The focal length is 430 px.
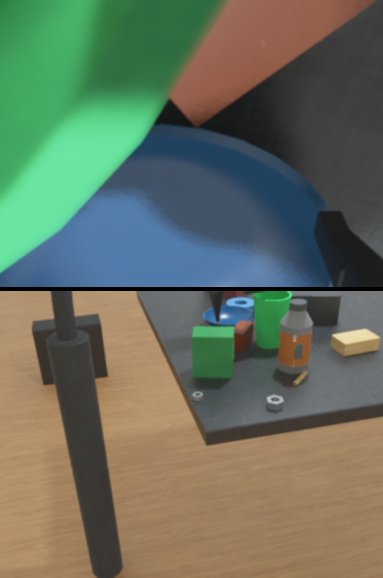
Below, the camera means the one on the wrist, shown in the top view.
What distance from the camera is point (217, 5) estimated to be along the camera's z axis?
0.053 feet

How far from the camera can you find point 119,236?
0.16m

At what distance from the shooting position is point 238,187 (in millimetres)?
145

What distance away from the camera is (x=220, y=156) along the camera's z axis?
13.2 cm

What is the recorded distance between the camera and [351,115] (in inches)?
5.51

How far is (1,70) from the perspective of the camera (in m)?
0.04

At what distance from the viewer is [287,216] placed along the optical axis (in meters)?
0.14

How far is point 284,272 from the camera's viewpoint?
0.16m

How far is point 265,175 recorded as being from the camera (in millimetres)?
131
